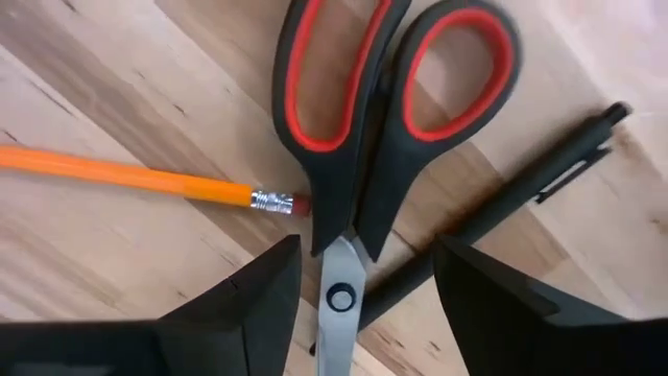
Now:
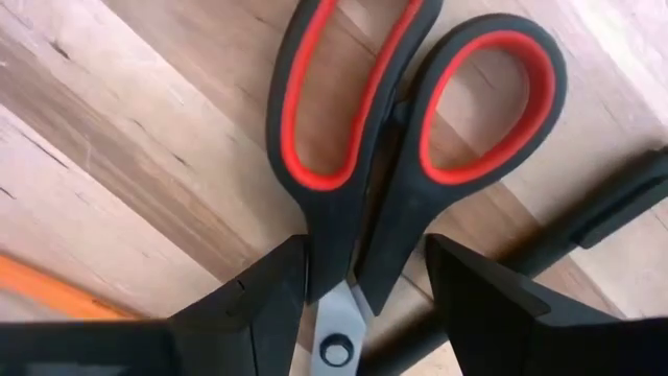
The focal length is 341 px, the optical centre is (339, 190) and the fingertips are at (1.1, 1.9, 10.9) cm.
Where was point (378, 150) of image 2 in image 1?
[368, 115]
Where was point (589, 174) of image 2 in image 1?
[541, 135]
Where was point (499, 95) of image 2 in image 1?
[466, 65]
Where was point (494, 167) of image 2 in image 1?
[465, 127]
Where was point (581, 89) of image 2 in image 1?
[534, 60]
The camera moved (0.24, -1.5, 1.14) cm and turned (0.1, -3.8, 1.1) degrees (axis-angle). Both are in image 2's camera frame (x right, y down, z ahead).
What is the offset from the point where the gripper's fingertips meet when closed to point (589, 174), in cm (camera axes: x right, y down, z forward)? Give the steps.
Same point in image 1: (541, 135)
Lens distortion: small
Corrected for the turn = (541, 135) rotated by (-0.1, 3.8, -1.1) degrees = (572, 129)
Disparity in y = 129 - 174 = -45 px
Pixels from centre = 129 - 190 = -61 px
Depth = (focal length · move down - pixels from centre · move ahead) / disparity = (341 · (-1.5) - (-61) · 1.14) / (-45) = (-511.5 - (-69.54)) / (-45) = -441.96 / (-45) = 9.8 cm
Right of the camera = (x - centre x) · depth / focal length = (589 - 339) · 9.8 / 341 = 7.2 cm
Down from the camera = (y - centre y) · depth / focal length = (174 - 190) · 9.8 / 341 = -0.5 cm
Offset = (right, down, depth) - fingertips = (7.2, -0.5, 9.8) - (1.1, 1.9, 10.9) = (6.1, -2.4, -1.1) cm
If I closed now, would that point be between the fingertips? no
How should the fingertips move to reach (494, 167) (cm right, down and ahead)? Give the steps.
Same point in image 1: (465, 127)
Lens distortion: small
Corrected for the turn = (465, 127) rotated by (-0.1, 3.8, -1.1) degrees = (490, 123)
Disparity in y = 123 - 167 = -44 px
Pixels from centre = 123 - 190 = -67 px
Depth = (focal length · move down - pixels from centre · move ahead) / disparity = (341 · (-1.5) - (-67) · 1.14) / (-44) = (-511.5 - (-76.38)) / (-44) = -435.12 / (-44) = 9.9 cm
Right of the camera = (x - centre x) · depth / focal length = (494 - 339) · 9.9 / 341 = 4.5 cm
Down from the camera = (y - centre y) · depth / focal length = (167 - 190) · 9.9 / 341 = -0.7 cm
Offset = (right, down, depth) - fingertips = (4.5, -0.7, 9.9) - (1.1, 1.9, 10.9) = (3.4, -2.6, -1.0) cm
If I closed now, would that point be between the fingertips? no
